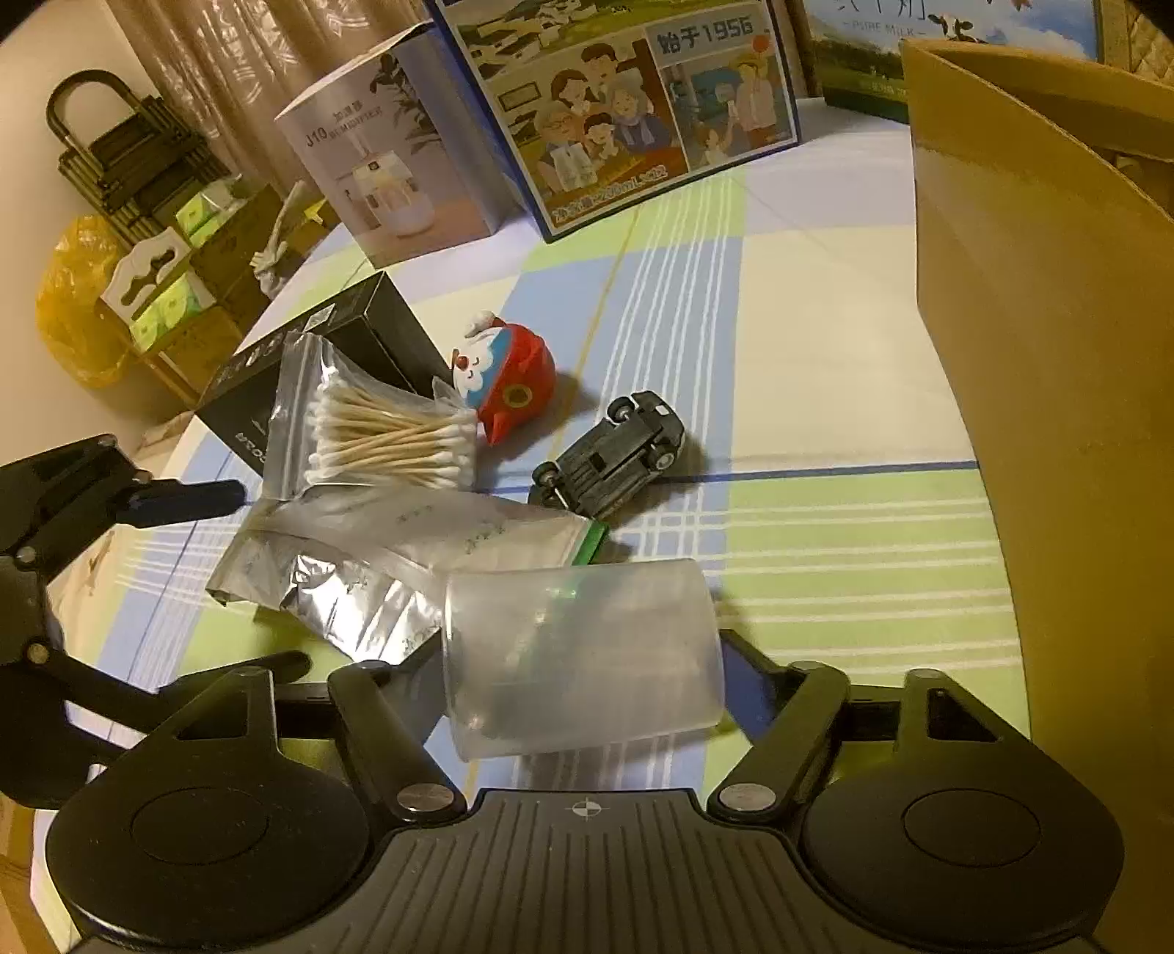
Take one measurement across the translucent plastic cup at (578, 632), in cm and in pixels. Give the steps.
Physical size: about 4.5 cm
Edges: (572, 567), (590, 746)
Size in the image = sqrt((590 - 572)^2 + (746 - 567)^2) = 180 px
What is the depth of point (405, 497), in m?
0.206
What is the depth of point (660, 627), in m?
0.128
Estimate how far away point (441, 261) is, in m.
0.399
